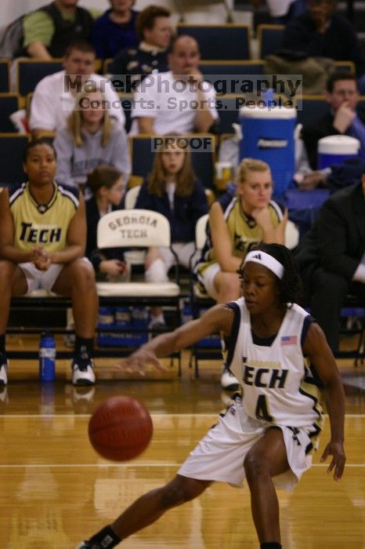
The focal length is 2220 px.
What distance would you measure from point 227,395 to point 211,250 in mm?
1266

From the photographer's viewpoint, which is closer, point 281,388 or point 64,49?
point 281,388

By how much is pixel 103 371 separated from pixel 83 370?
1038mm

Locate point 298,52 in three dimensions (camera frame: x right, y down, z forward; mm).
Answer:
(1015, -1951, 19488)

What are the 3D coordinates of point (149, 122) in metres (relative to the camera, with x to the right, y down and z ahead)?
(-0.28, -1.27, 18.57)

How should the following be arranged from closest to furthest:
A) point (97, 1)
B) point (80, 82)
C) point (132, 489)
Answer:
1. point (132, 489)
2. point (80, 82)
3. point (97, 1)

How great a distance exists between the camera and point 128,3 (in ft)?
67.7

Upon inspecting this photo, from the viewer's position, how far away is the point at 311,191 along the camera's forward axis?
16539 millimetres

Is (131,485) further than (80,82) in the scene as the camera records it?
No

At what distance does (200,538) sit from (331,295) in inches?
215

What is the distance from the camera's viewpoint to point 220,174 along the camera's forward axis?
1754 centimetres

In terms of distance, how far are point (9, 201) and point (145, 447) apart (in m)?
6.69

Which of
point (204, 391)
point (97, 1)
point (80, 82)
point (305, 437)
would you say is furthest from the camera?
point (97, 1)

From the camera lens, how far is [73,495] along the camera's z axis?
1000cm

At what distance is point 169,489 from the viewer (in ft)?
26.0

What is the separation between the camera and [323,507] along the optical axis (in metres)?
9.74

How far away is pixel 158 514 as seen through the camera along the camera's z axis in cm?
789

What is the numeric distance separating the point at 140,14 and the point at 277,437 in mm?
11892

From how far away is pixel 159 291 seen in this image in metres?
14.8

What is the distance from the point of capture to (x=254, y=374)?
8.24 metres

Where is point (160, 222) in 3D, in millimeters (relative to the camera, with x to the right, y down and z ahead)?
(-158, -368, 15686)

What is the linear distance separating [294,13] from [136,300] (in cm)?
752

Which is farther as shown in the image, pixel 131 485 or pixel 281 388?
pixel 131 485
